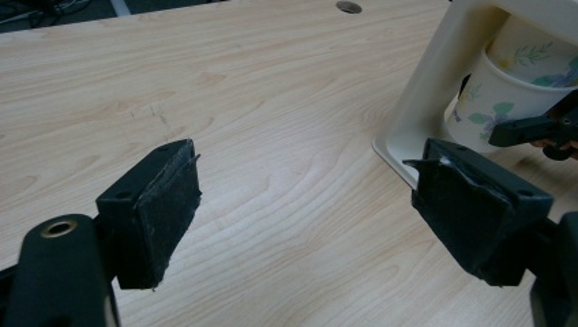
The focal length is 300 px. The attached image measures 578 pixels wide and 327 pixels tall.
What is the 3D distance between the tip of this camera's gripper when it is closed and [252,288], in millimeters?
158

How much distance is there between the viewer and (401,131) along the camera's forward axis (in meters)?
0.315

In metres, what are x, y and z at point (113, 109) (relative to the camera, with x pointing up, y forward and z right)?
(0.058, 0.314, -0.187)

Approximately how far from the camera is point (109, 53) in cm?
36.9

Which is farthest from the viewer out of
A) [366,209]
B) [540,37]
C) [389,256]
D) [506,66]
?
[366,209]

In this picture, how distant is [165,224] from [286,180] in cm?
21.1

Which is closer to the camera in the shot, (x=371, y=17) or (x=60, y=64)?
(x=60, y=64)

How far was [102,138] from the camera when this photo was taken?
0.950 feet

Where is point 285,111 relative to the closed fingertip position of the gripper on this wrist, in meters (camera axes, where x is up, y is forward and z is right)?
(0.058, 0.242, -0.009)

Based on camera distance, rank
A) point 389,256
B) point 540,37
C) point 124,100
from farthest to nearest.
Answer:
point 124,100
point 389,256
point 540,37

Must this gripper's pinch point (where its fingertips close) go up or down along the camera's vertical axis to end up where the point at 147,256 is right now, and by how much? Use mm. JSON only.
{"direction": "down", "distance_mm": 28}

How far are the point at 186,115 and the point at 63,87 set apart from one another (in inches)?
5.45

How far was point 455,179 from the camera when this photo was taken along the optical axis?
0.088 metres

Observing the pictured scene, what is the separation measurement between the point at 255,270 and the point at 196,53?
0.297 metres

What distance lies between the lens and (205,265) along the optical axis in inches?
9.11

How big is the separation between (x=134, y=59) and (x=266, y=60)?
167 mm

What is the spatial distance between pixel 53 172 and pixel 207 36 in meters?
0.266

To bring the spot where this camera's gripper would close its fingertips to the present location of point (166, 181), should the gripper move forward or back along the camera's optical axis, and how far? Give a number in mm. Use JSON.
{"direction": "back", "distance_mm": 25}

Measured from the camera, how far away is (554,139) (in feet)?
0.814

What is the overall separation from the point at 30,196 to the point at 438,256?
1.158 feet

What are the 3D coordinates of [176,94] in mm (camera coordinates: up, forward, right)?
(80, 341, -130)

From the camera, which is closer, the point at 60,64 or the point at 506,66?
the point at 506,66

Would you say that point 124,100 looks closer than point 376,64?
Yes

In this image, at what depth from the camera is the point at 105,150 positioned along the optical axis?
281mm

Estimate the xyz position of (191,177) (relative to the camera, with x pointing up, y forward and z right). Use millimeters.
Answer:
(-5, 101, -33)

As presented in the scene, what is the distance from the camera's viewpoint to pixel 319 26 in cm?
48.3

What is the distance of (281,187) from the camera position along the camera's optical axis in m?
0.285
